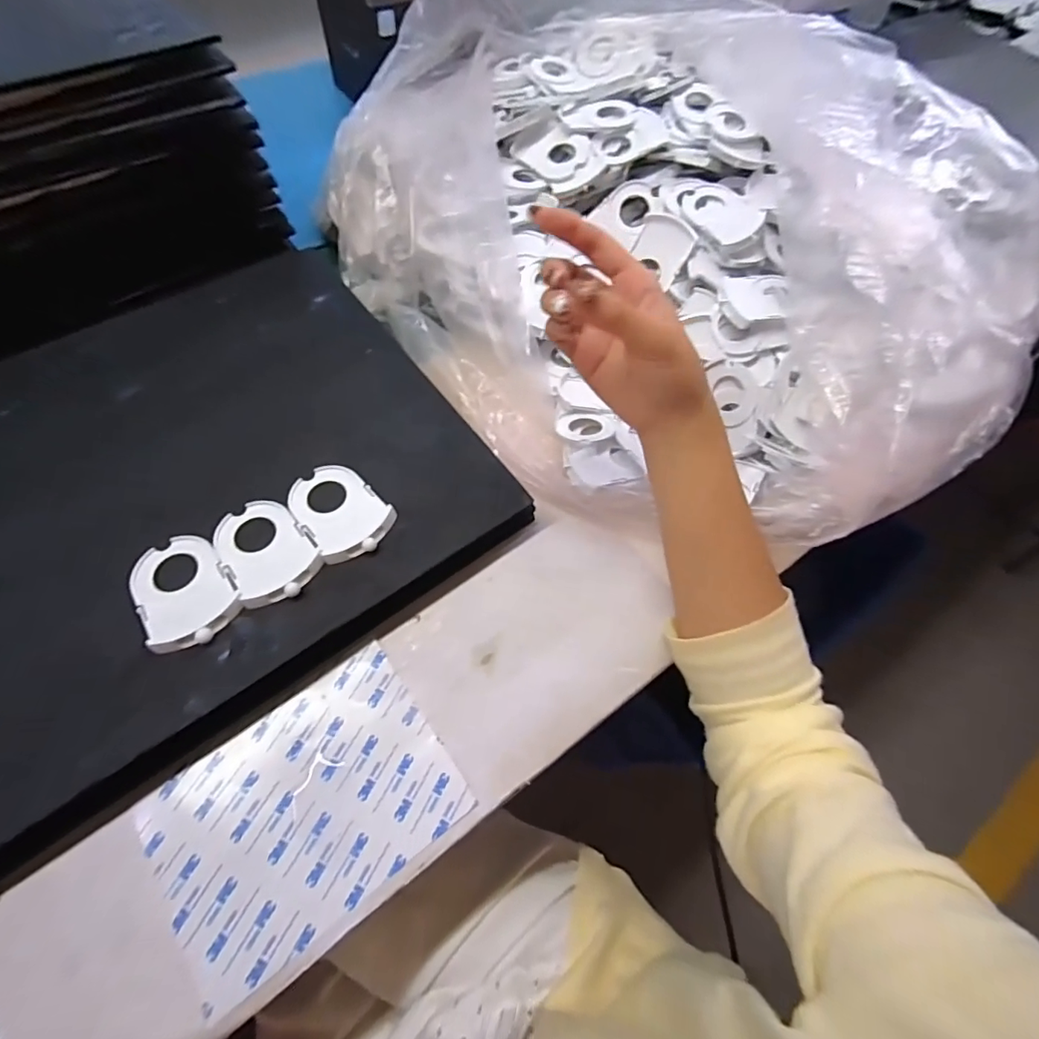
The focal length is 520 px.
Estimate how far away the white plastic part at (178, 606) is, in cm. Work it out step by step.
Edges: (152, 548), (200, 644)
Real span ≈ 7.3 cm
Span in pixels = √((200 - 152)² + (644 - 548)²) = 107 px
Distance = focal length × real span / span in pixels = 520 × 7.3 / 107 = 35.5 cm
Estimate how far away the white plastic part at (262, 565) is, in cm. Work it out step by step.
Edges: (246, 504), (293, 597)
Real span ≈ 7.3 cm
Span in pixels = √((293 - 246)² + (597 - 504)²) = 104 px
Distance = focal length × real span / span in pixels = 520 × 7.3 / 104 = 36.5 cm
